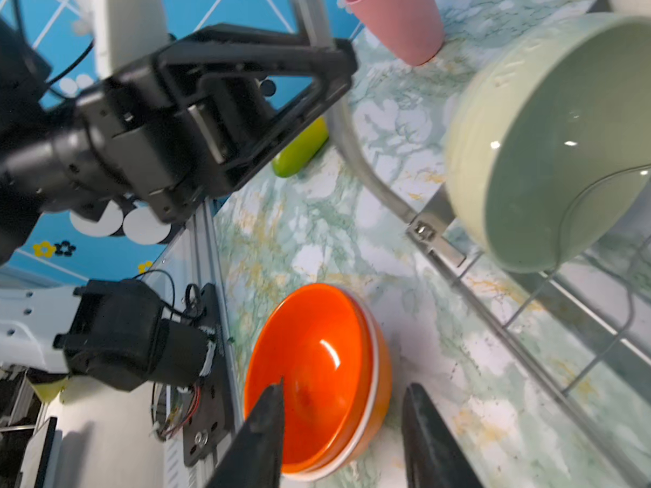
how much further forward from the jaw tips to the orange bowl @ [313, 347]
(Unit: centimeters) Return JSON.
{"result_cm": 14.6}

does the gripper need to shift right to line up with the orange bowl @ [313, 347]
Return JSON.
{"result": false}

